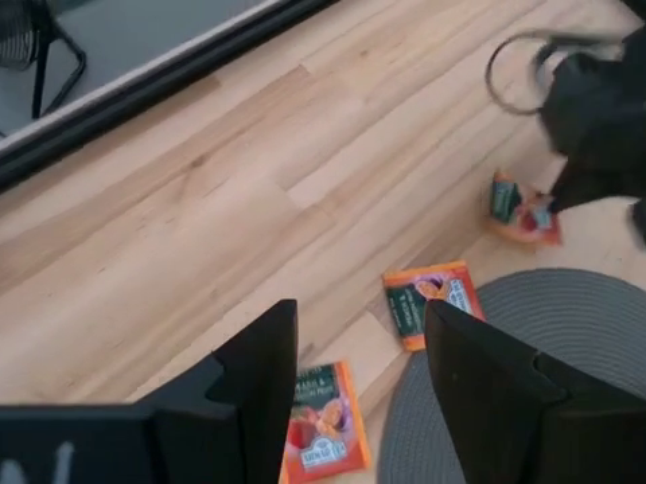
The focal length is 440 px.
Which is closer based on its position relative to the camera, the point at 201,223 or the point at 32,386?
the point at 32,386

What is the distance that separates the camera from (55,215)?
330 mm

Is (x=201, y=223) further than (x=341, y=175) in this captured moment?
No

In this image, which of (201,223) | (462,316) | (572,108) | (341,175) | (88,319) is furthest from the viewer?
(341,175)

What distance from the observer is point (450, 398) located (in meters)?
0.09

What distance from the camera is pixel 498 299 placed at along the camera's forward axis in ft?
1.23

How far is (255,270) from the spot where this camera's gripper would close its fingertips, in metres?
0.24

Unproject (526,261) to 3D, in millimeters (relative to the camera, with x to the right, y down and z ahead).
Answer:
(185, 18, 393)

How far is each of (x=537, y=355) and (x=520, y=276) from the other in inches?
13.45

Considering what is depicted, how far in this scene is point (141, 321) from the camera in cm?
31.5

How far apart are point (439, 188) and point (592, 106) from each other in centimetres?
14.9

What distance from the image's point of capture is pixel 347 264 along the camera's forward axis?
361 mm

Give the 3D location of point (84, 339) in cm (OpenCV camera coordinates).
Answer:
(-16.8, 6.9, 30.4)

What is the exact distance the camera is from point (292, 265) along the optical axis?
351 mm

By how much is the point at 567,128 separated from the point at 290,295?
0.23 meters

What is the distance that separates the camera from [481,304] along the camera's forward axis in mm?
368

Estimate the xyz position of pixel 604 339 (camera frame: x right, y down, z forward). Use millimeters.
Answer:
(248, 86, 379)

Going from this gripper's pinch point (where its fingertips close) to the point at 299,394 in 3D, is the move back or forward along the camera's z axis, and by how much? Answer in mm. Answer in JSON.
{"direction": "forward", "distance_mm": 206}

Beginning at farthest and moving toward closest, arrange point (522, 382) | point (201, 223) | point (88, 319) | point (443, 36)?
point (443, 36) → point (201, 223) → point (88, 319) → point (522, 382)

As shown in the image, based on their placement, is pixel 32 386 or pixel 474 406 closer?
pixel 474 406

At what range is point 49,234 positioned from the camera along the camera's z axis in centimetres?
32.4

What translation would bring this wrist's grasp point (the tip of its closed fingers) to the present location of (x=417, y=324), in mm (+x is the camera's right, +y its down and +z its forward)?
(66, 46, 238)

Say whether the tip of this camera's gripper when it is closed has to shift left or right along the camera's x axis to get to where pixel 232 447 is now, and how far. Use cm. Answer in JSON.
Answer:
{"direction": "left", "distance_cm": 2.2}

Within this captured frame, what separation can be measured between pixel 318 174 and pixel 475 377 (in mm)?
320

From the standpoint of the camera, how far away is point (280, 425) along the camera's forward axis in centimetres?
8.4

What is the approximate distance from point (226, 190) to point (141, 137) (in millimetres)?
84

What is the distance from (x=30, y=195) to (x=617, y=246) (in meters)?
0.52
